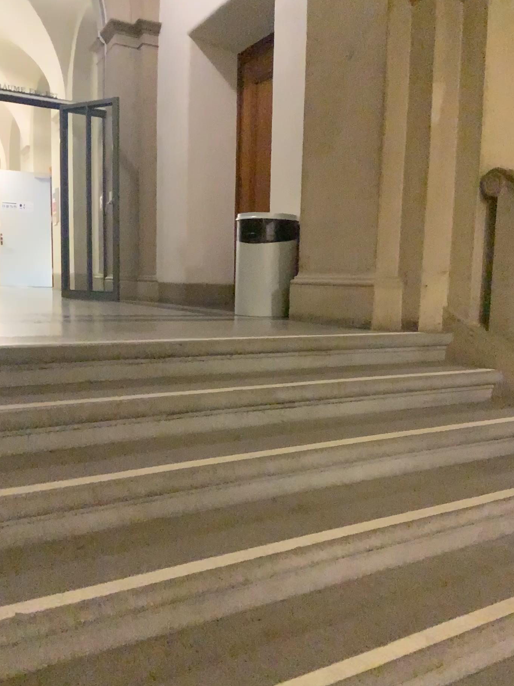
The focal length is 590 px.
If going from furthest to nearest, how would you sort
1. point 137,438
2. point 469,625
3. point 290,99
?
point 290,99 → point 137,438 → point 469,625

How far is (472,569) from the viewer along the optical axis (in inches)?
72.2

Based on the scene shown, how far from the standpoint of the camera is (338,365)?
106 inches

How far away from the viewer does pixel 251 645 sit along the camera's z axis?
143 centimetres

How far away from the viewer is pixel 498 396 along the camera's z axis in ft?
9.19

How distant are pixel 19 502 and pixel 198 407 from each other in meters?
0.77

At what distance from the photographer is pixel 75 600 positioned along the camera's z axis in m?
1.32

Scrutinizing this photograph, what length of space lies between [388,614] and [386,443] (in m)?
0.70

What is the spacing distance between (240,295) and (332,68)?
1.64 metres

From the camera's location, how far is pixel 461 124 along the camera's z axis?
10.1 ft

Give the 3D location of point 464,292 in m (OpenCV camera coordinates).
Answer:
(1.11, -0.27, 3.18)

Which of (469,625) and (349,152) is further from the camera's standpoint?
(349,152)

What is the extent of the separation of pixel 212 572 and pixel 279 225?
3.00 metres

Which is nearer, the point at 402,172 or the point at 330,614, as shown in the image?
the point at 330,614

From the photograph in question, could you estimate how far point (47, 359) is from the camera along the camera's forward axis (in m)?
2.23

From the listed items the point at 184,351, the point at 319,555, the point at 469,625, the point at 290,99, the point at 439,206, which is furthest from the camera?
the point at 290,99

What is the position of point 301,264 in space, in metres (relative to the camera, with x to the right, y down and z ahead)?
(0.29, -0.50, 3.82)

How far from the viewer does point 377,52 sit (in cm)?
319

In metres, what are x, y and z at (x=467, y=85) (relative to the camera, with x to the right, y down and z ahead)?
(1.09, -1.33, 3.08)

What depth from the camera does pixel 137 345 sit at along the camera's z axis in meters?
2.37

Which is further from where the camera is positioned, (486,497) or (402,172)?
(402,172)

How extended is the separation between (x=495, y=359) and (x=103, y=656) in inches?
90.2

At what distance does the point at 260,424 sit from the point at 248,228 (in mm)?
2394
